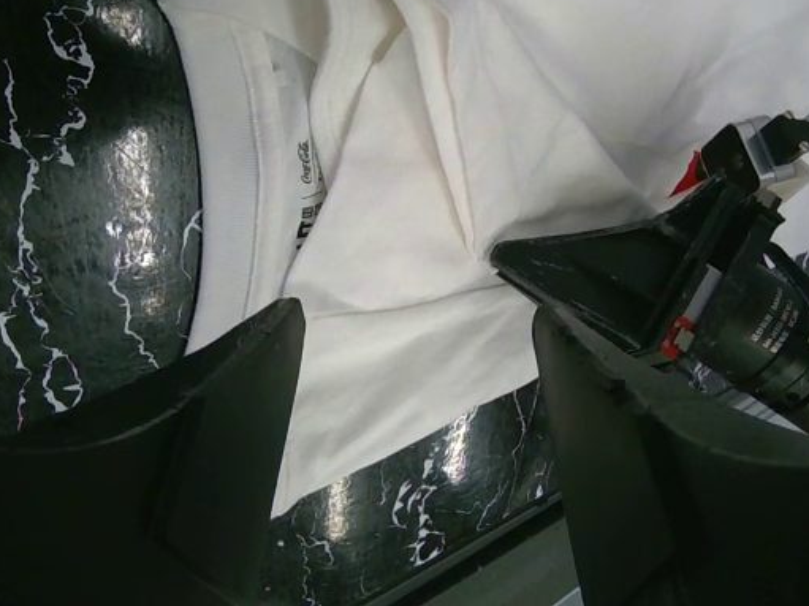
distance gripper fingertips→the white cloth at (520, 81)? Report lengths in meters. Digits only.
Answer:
0.147
